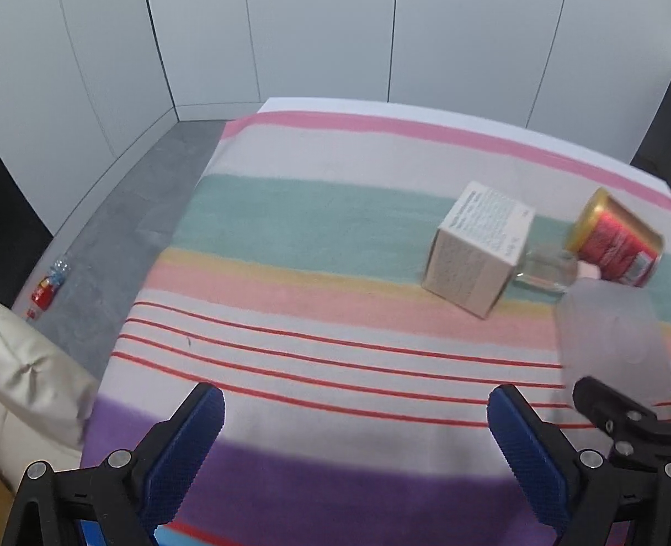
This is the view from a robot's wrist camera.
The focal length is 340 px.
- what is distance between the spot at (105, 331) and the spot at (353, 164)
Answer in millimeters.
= 771
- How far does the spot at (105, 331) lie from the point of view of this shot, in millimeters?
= 703
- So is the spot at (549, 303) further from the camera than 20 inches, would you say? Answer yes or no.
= No.
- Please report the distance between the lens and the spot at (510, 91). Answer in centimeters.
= 84.5
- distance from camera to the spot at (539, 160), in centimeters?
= 28.3
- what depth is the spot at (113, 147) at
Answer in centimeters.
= 97.9
